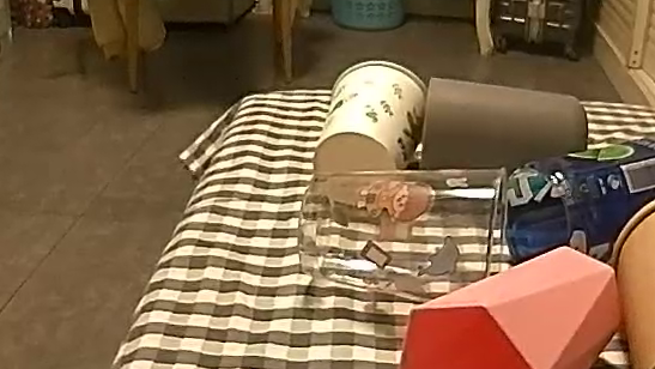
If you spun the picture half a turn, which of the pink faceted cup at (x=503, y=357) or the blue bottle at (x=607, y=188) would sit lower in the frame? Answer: the blue bottle
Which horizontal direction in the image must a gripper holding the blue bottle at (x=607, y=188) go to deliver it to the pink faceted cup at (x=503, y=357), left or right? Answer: left
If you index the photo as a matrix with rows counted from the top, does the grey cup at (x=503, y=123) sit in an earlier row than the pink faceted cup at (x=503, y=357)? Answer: yes
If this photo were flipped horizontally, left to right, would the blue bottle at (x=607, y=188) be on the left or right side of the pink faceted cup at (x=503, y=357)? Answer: left
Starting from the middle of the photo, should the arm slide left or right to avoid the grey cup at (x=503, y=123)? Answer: left
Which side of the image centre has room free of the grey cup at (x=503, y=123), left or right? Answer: left
